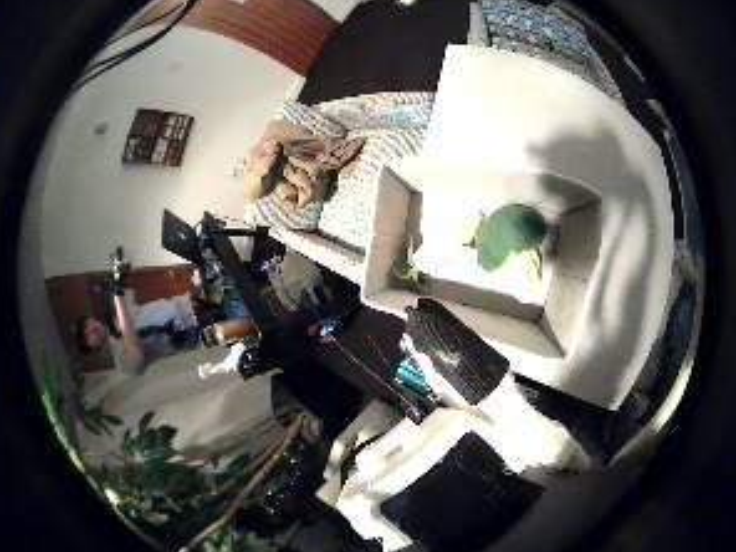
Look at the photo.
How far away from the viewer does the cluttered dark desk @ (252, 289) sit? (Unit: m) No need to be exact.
0.77 m
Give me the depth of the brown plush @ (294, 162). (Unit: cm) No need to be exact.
72 cm
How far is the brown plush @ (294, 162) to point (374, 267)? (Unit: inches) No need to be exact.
28 in
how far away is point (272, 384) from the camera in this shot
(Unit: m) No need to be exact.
1.29 m
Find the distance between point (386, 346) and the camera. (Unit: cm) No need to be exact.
123 cm
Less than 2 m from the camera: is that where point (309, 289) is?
Yes
